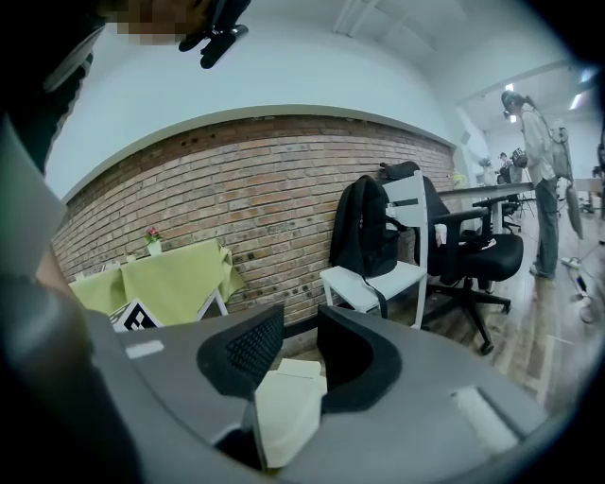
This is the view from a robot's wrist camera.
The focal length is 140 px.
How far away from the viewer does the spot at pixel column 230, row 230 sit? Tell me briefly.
Close to 73.5 centimetres.
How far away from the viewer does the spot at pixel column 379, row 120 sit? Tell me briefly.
Close to 88.4 centimetres.
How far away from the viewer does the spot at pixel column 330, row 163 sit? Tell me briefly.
Close to 87.2 centimetres.
